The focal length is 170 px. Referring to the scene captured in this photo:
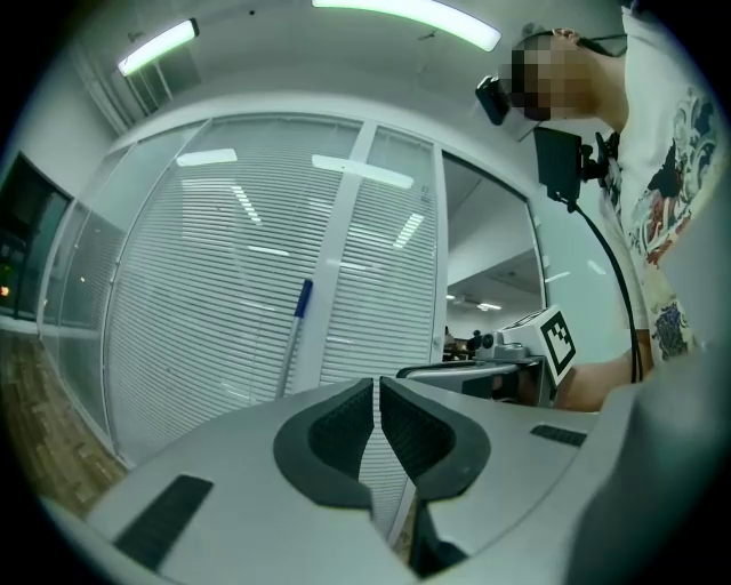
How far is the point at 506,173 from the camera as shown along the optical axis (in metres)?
1.03

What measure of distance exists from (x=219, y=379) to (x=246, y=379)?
0.11 metres

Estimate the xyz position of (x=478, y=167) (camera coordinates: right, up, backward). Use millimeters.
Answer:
(796, 919, -986)

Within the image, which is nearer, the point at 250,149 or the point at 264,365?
the point at 264,365

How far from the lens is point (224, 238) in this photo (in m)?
0.57

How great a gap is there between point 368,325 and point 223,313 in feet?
1.78

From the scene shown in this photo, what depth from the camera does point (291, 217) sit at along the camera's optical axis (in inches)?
25.30

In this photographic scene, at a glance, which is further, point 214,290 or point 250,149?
point 250,149

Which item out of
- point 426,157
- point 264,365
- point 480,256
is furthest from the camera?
point 480,256

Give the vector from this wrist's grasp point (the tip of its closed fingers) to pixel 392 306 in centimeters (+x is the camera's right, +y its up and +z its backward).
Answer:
(7.6, -0.4, -53.5)

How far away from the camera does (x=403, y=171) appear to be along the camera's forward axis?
0.81 m

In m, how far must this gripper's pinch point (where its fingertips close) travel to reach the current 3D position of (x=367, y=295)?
0.53

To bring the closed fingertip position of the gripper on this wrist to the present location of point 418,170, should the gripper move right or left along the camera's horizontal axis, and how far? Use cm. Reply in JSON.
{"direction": "right", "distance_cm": 26.6}

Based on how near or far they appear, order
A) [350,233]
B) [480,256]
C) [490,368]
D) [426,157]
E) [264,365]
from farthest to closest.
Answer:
[480,256], [426,157], [350,233], [264,365], [490,368]

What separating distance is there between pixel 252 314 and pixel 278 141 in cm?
98.1

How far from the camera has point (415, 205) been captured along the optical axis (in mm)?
774

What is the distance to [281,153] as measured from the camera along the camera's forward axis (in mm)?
715

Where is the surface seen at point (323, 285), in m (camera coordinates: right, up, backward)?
(-0.166, 0.024, -0.606)

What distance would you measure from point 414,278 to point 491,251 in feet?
6.59

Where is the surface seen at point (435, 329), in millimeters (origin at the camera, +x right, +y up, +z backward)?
(261, -151, -652)

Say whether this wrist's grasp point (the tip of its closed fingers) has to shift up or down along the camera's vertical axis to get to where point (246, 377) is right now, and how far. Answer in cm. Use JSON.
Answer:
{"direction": "down", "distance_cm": 24.6}

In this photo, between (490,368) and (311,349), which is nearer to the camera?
(490,368)

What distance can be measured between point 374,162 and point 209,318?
103.8cm

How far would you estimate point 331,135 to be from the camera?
2.621ft

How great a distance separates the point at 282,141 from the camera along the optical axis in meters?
0.74

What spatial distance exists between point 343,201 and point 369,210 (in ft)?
0.40

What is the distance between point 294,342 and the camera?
54.2 cm
